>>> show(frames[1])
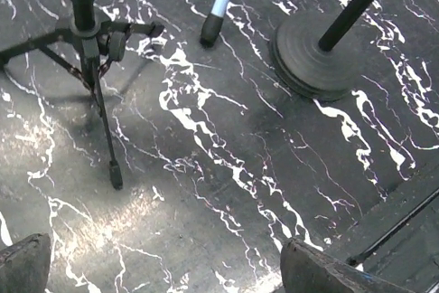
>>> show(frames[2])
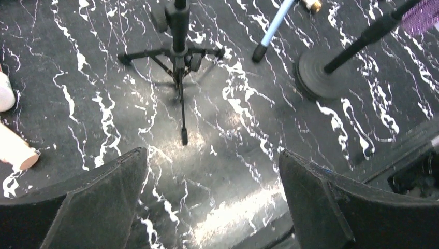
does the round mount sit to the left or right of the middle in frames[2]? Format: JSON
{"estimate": "right"}

